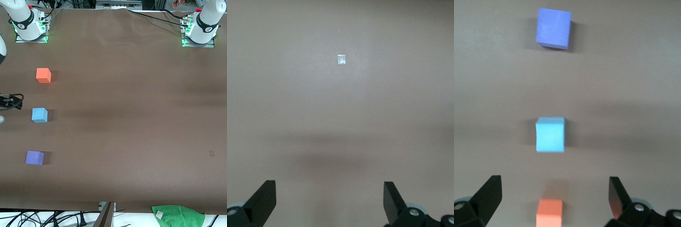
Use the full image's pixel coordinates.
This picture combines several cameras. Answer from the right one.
- TCP aim correction toward the purple block at (554,28) (inches; positive means right and up): -0.6, 7.8
- the purple block at (554,28) offset from the jaw tips along pointing direction (inches): 8.0
- shift to point the jaws at the orange block at (550,214) (inches; use signs: + is right and up): -1.3, -8.6
- forward reach from the fingertips to the orange block at (550,214) (inches): 10.4
- the blue block at (551,134) depth value (inches): 14.8
- L/R of the blue block at (551,134) w.r.t. gripper: left
